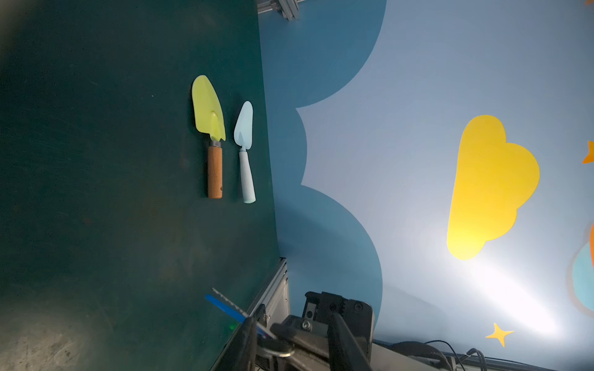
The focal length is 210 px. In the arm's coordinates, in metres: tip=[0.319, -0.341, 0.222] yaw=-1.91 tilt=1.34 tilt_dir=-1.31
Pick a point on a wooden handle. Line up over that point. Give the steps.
Wooden handle: pixel (215, 151)
Spot straight below the gripper: (17, 294)
Offset right in the image ≈ 0.181 m
Offset up in the image ≈ 0.160 m
Image right, in the arm's axes = (cos(yaw), sin(yaw)) = (cos(-1.91), sin(-1.91)) = (-0.333, -0.943)
Image up, in the arm's axes = (-sin(yaw), cos(yaw)) = (0.943, -0.333)
Move = offset right × image right + offset up × image up = 0.181 × (-0.333, -0.943) + 0.160 × (0.943, -0.333) = (0.091, -0.224) m
Goal = tip + move = (0.319, -0.341) + (0.091, -0.224) = (0.410, -0.565) m
Distance to move = √(0.091² + (-0.224)²) = 0.242 m
Lined up already (within 0.02 m)? 0.242 ≥ 0.02, so no
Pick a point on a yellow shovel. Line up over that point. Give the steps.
Yellow shovel: pixel (207, 106)
Spot straight below the gripper: (17, 294)
Offset right in the image ≈ 0.167 m
Offset up in the image ≈ 0.226 m
Image right, in the arm's axes = (cos(yaw), sin(yaw)) = (cos(-1.91), sin(-1.91)) = (-0.333, -0.943)
Image up, in the arm's axes = (-sin(yaw), cos(yaw)) = (0.943, -0.333)
Move = offset right × image right + offset up × image up = 0.167 × (-0.333, -0.943) + 0.226 × (0.943, -0.333) = (0.158, -0.233) m
Goal = tip + move = (0.319, -0.341) + (0.158, -0.233) = (0.477, -0.574) m
Distance to move = √(0.158² + (-0.233)²) = 0.282 m
Lined up already (within 0.02 m)? 0.282 ≥ 0.02, so no
